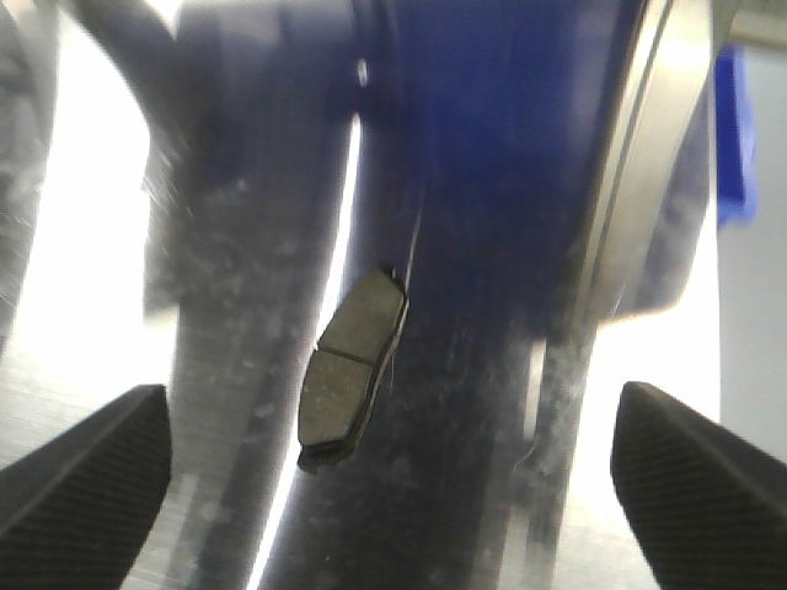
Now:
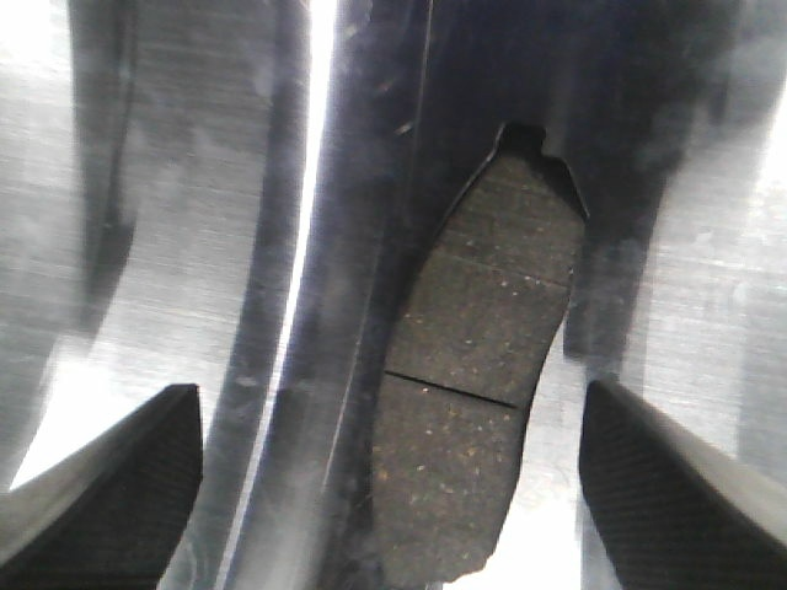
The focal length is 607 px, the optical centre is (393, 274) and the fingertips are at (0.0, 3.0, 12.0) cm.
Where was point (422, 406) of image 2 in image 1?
[329, 359]
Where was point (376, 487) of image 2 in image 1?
[303, 395]
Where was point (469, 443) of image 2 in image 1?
[347, 375]
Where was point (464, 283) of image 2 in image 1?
[354, 310]
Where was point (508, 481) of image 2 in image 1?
[363, 391]
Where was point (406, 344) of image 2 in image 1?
[327, 334]
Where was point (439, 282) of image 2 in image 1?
[345, 311]
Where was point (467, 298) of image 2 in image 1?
[355, 316]
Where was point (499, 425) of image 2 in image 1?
[362, 368]
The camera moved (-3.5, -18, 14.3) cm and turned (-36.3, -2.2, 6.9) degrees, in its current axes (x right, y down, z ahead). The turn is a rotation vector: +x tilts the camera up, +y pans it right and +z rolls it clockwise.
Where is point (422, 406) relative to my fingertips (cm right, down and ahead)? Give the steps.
Same point in image 1: (329, 359)
Lens distortion: small
Without the rotation = (329, 359) rotated by (36.3, 2.2, -6.9) degrees = (333, -45)
Parallax in y = -45 − 406 = -451 px
Pixels from centre = -45 − 274 = -319 px
Depth = (focal length × move down − pixels from centre × move ahead) / parallax = (607 × (-18) − (-319) × 14.3) / (-451) = (-10926 − (-4561.7)) / (-451) = -6364.3 / (-451) = 14.1 cm
Right of the camera = (x − centre x) × depth / focal length = (422 − 393) × 14.1 / 607 = 0.7 cm
Down from the camera = (y − centre y) × depth / focal length = (406 − 274) × 14.1 / 607 = 3.1 cm
Offset = (right, down, depth) − fingertips = (0.7, 3.1, 14.1) − (0.0, 3.0, 12.0) = (0.7, 0.1, 2.1) cm
Between the fingers? no
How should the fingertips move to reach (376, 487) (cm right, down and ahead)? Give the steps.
Same point in image 1: (303, 395)
Lens distortion: small
Without the rotation = (303, 395) rotated by (36.3, 2.2, -6.9) degrees = (313, 2)
Parallax in y = 2 − 487 = -485 px
Pixels from centre = 2 − 274 = -272 px
Depth = (focal length × move down − pixels from centre × move ahead) / parallax = (607 × (-18) − (-272) × 14.3) / (-485) = (-10926 − (-3889.6)) / (-485) = -7036.4 / (-485) = 14.5 cm
Right of the camera = (x − centre x) × depth / focal length = (376 − 393) × 14.5 / 607 = -0.4 cm
Down from the camera = (y − centre y) × depth / focal length = (487 − 274) × 14.5 / 607 = 5.1 cm
Offset = (right, down, depth) − fingertips = (-0.4, 5.1, 14.5) − (0.0, 3.0, 12.0) = (-0.4, 2.1, 2.5) cm
Between the fingers? no
